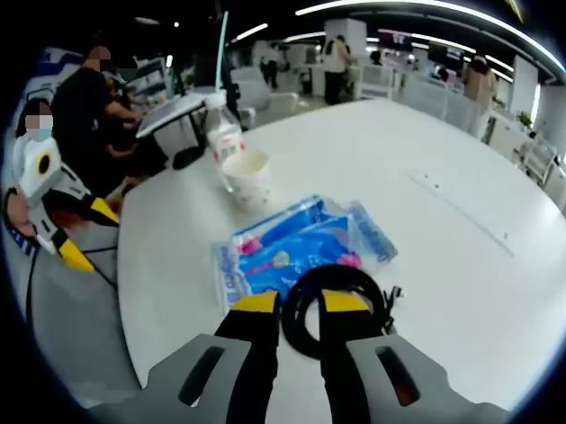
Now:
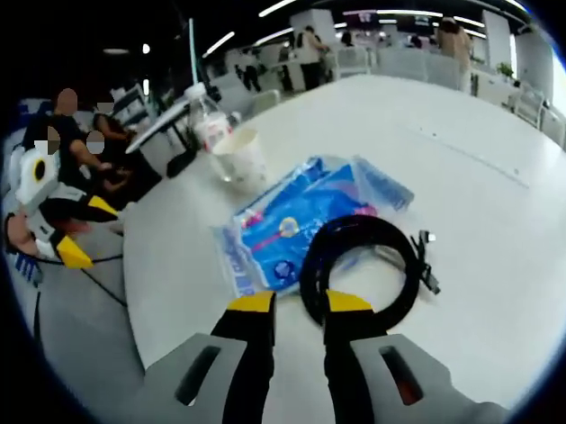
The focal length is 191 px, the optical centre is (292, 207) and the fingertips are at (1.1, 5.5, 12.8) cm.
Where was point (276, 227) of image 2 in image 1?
[270, 258]
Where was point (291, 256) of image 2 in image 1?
[278, 285]
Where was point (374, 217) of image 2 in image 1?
[356, 268]
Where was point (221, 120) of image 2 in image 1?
[236, 134]
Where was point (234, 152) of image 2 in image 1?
[243, 177]
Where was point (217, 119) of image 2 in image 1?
[232, 133]
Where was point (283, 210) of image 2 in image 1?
[278, 244]
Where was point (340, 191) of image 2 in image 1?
[333, 236]
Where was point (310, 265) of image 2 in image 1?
[293, 297]
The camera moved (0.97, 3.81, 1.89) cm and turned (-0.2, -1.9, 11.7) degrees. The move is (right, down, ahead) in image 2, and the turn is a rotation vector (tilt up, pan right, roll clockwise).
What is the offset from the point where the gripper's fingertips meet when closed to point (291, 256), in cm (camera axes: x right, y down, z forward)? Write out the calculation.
In image 1: (278, 285)
Lens distortion: too large to triangulate
Depth by eye ≈ 17.3 cm
Right of the camera = (x − centre x) × depth ÷ focal length = (291 − 292) × 17.3 ÷ 191 = -0.1 cm
Down from the camera = (y − centre y) × depth ÷ focal length = (256 − 207) × 17.3 ÷ 191 = 4.4 cm
Offset = (right, down, depth) − fingertips = (-0.1, 4.4, 17.3) − (1.1, 5.5, 12.8) = (-1.2, -1.1, 4.5) cm
Between the fingers? no
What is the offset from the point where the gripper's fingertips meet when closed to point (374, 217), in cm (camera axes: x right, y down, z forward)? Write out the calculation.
In image 1: (356, 268)
Lens distortion: too large to triangulate
Depth by eye ≈ 15.9 cm
Right of the camera ≈ 7.3 cm
Down from the camera ≈ 0.9 cm
Offset = (right, down, depth) − fingertips = (7.3, 0.9, 15.9) − (1.1, 5.5, 12.8) = (6.2, -4.6, 3.1) cm
Between the fingers? no
